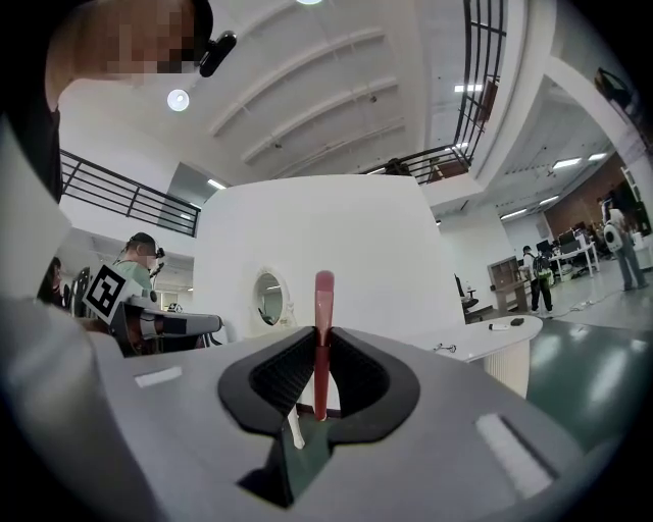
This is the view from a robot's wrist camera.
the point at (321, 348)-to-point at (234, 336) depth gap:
5.4 ft
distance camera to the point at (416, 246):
3.6 ft
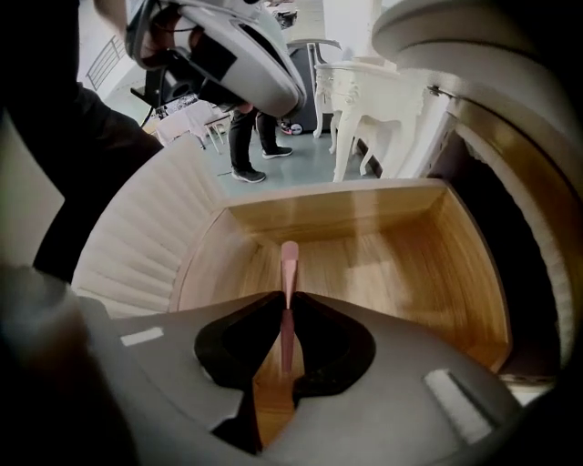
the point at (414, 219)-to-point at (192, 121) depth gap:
4.8 ft
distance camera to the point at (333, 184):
0.4 ft
